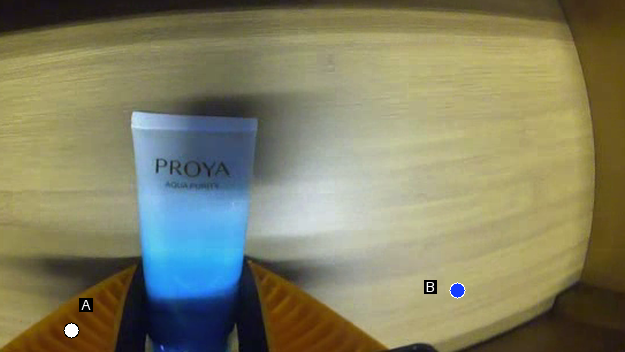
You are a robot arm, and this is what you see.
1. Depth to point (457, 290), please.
16.5 cm
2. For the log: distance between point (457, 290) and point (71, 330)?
15.8 cm
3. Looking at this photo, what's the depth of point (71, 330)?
7.7 cm
